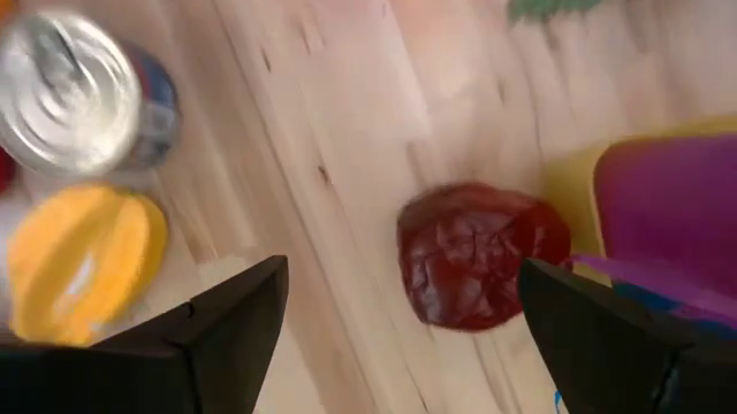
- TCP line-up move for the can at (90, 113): 0.157 metres left, 0.034 metres up
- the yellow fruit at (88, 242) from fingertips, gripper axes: 0.161 metres left, 0.032 metres down, 0.085 metres forward
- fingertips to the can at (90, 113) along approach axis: 0.104 metres
